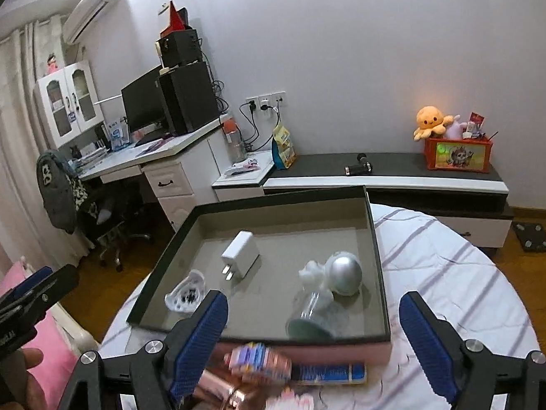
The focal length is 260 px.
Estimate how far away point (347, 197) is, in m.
0.373
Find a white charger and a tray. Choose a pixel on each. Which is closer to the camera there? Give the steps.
White charger: at (242, 253), depth ≈ 32.1 cm
Tray: at (295, 228), depth ≈ 39.6 cm
Comparison: 32.1 < 39.6
Closer to the camera: white charger
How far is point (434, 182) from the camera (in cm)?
102.2
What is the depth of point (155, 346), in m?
0.067
